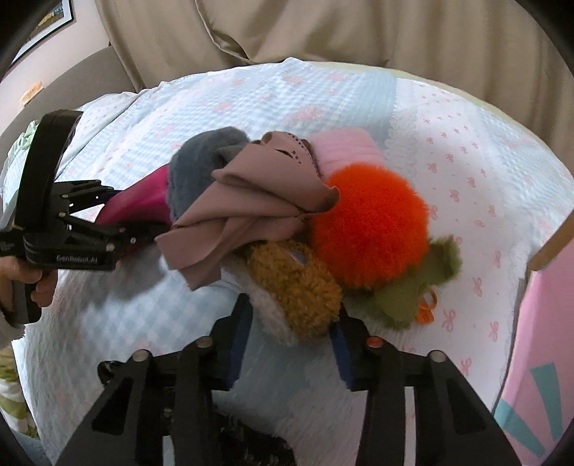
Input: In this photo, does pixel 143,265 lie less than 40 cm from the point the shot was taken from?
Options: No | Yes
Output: Yes
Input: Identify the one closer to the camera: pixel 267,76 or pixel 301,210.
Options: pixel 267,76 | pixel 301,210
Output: pixel 301,210
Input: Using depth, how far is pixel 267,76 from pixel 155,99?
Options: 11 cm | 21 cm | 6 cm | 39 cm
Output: 39 cm
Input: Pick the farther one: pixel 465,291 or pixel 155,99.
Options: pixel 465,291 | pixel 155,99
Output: pixel 155,99
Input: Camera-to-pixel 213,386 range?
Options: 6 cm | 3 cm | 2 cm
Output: 6 cm
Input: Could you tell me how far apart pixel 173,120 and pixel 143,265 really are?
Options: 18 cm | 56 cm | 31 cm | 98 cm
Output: 31 cm
